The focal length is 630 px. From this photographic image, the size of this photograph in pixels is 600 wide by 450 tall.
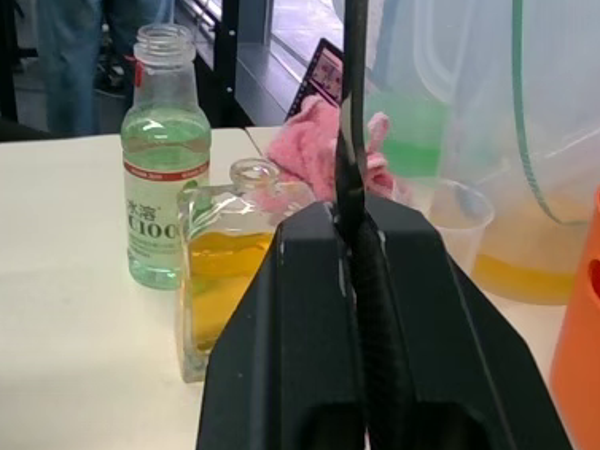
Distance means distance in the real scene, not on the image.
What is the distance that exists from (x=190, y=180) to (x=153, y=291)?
3.80 inches

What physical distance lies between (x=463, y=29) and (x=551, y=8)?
9.1cm

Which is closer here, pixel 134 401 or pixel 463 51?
pixel 134 401

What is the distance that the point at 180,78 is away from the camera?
1.383 ft

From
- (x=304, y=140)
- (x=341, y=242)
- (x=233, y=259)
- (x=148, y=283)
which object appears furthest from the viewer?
(x=304, y=140)

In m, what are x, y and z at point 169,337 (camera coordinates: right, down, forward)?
(-0.093, 0.080, 0.446)

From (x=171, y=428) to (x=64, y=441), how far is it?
6.1 cm

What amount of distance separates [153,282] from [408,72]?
1.042 ft

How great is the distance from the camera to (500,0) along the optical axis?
468 millimetres

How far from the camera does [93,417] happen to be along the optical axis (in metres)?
0.380

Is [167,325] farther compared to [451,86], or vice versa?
[451,86]

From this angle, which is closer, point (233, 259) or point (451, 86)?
point (233, 259)

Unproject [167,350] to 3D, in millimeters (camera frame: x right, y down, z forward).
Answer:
(-92, 86, 436)

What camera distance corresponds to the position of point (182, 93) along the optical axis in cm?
42.9

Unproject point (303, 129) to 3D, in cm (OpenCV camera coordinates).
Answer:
(0.3, -10.8, 69.5)

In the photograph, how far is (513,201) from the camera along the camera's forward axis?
0.520 metres

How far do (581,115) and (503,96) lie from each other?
60 millimetres

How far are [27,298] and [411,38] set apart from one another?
41.0cm

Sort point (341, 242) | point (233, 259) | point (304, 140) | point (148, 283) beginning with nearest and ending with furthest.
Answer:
point (341, 242), point (233, 259), point (148, 283), point (304, 140)

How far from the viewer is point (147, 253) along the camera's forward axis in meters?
0.475

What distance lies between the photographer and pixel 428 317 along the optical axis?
2.65 inches

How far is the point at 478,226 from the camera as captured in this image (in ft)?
1.496

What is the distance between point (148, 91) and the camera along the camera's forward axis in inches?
16.68
